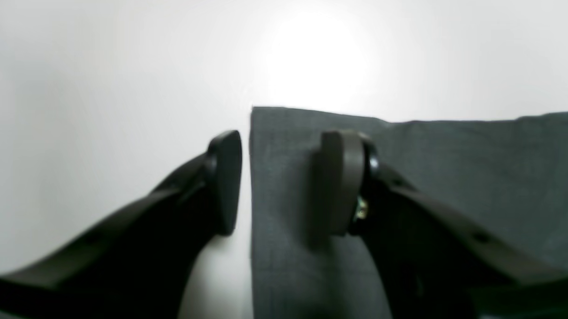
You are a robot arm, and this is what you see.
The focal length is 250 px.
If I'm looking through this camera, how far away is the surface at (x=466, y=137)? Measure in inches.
5.4 inches.
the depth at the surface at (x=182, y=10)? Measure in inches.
5.3 inches.
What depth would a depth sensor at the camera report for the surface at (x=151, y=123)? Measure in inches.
5.3 inches.
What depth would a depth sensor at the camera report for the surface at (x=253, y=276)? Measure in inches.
5.4 inches.
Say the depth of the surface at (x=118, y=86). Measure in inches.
5.3 inches.
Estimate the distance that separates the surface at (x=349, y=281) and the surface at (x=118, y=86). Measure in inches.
6.4 inches.
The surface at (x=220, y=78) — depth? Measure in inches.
5.3 inches.
